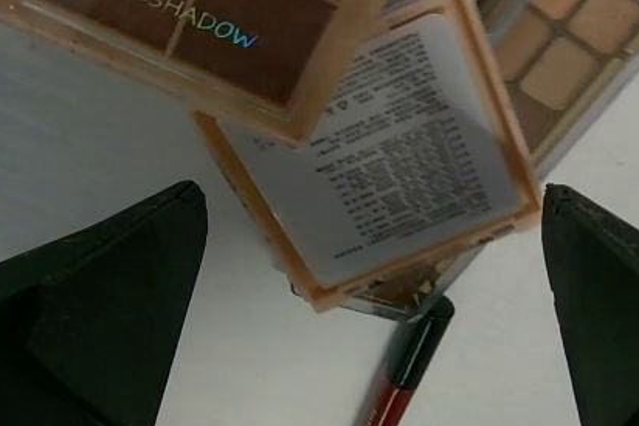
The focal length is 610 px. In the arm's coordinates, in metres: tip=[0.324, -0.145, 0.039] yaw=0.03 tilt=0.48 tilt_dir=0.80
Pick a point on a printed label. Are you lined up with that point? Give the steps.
Printed label: at (376, 146)
Going straight down, the gripper lands at: (366, 187)
Gap right in the image ≈ 0.003 m
Gap up in the image ≈ 0.011 m
Image right, in the arm's axes = (cos(yaw), sin(yaw)) = (cos(0.03), sin(0.03)) = (1.000, 0.030)
Image up, in the arm's axes = (-sin(yaw), cos(yaw)) = (-0.030, 1.000)
Move = gap right × image right + gap up × image up = 0.003 × (1.000, 0.030) + 0.011 × (-0.030, 1.000) = (0.003, 0.011) m
New position = tip + move = (0.324, -0.145) + (0.003, 0.011) = (0.327, -0.134) m
Length of the move = √(0.003² + 0.011²) = 0.011 m
Lined up (within 0.02 m)? 0.011 < 0.02, so yes
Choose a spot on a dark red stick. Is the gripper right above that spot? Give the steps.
Dark red stick: at (397, 392)
Going straight down, the gripper lands at: (366, 187)
Gap right in the image ≈ 0.016 m
Gap up in the image ≈ -0.117 m
Image right, in the arm's axes = (cos(yaw), sin(yaw)) = (cos(0.03), sin(0.03)) = (1.000, 0.030)
Image up, in the arm's axes = (-sin(yaw), cos(yaw)) = (-0.030, 1.000)
Move = gap right × image right + gap up × image up = 0.016 × (1.000, 0.030) + (-0.117) × (-0.030, 1.000) = (0.020, -0.117) m
New position = tip + move = (0.324, -0.145) + (0.020, -0.117) = (0.344, -0.262) m
Length of the move = √(0.020² + (-0.117)²) = 0.119 m
Lined up (within 0.02 m)? 0.119 ≥ 0.02, so no
